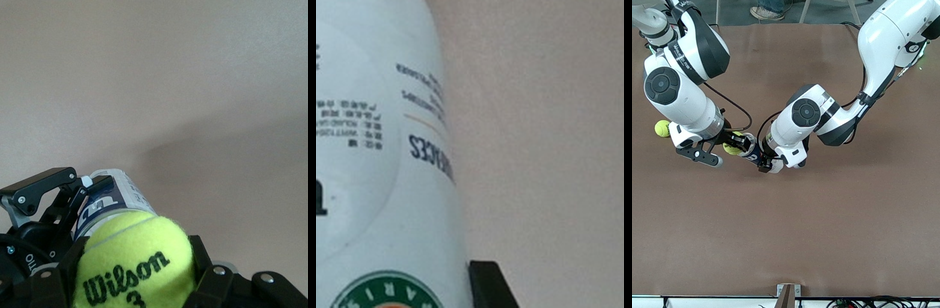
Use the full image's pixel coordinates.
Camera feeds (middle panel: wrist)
Is the can @ (x=324, y=212) nearer the camera than point (x=612, y=247) is?
yes

how far away is point (x=478, y=11) from the camera in this shot
28.2 cm from the camera.

Which is the closer of the two, point (x=614, y=22) or point (x=340, y=103)?
Point (x=340, y=103), I think.

please estimate depth for point (x=565, y=138)
Approximately 34.0 cm.

distance camera point (x=559, y=204)
Somewhere near 37.2 cm.

I want to know how far point (x=470, y=124) is from the camera.
32.4 cm.

Between the can @ (x=324, y=212) and point (x=612, y=247), how far is it?
The distance is about 29.9 cm.

